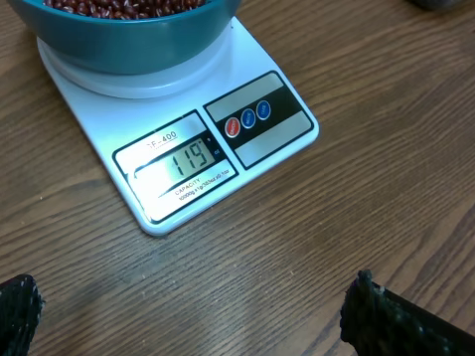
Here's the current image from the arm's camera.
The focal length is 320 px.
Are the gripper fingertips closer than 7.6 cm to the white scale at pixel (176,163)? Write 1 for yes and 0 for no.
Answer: 0
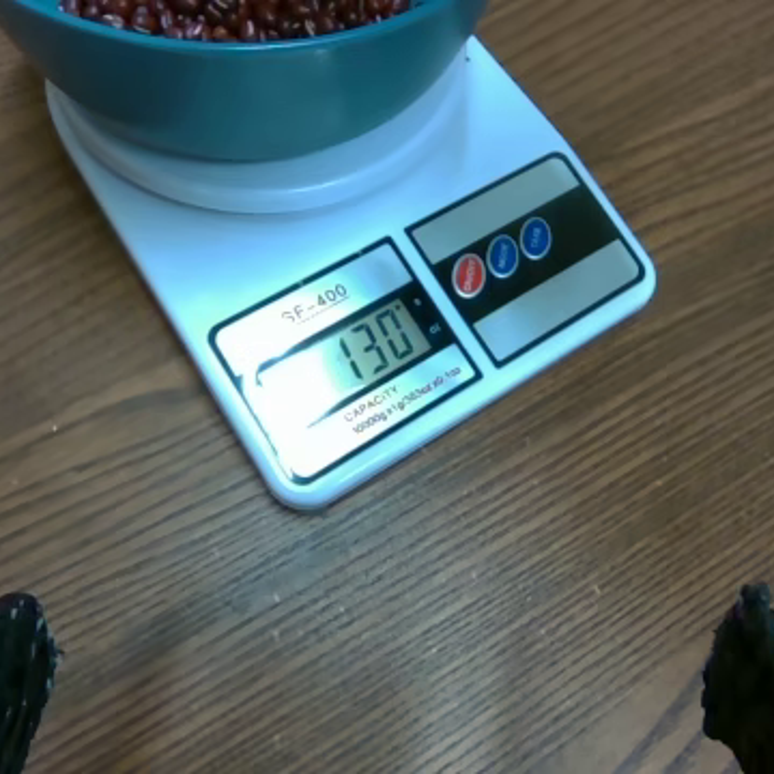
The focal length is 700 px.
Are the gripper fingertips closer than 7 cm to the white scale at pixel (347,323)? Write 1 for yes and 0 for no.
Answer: 0
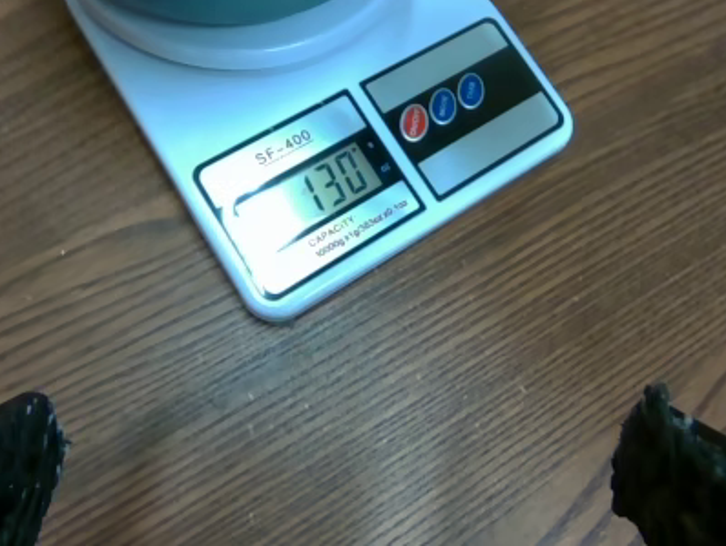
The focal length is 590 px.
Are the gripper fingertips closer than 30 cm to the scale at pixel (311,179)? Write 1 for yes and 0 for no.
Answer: 1
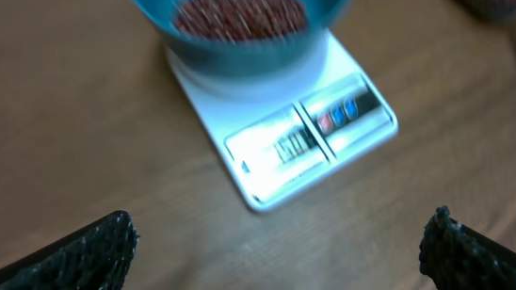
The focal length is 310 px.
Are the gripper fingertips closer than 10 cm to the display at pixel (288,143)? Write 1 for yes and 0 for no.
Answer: 0
